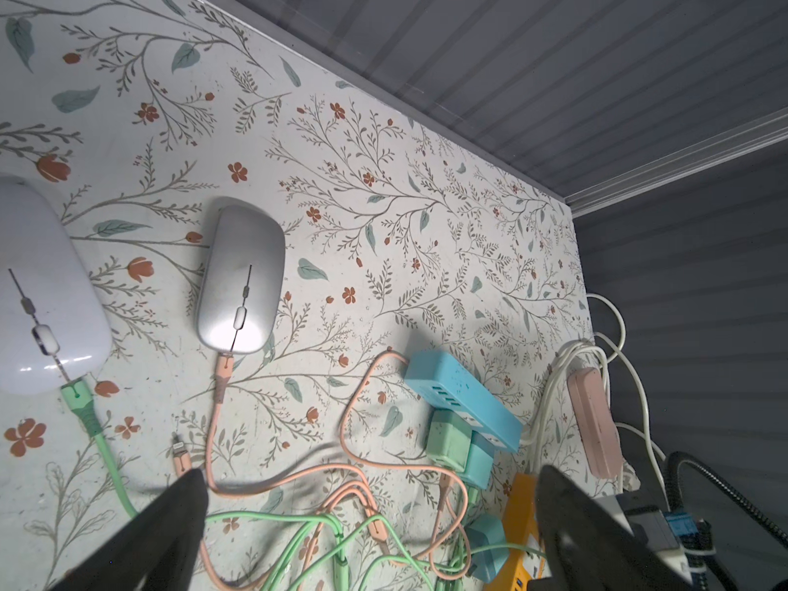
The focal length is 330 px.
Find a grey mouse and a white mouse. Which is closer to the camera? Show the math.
Grey mouse: pixel (239, 298), depth: about 24.0 cm
White mouse: pixel (9, 286), depth: about 17.1 cm
Comparison: 17.1 < 24.0
Closer to the camera: white mouse
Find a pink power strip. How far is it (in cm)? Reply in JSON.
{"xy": [590, 405], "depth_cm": 54.7}
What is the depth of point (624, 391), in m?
0.67
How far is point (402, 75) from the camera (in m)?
0.43
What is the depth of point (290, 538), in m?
0.25
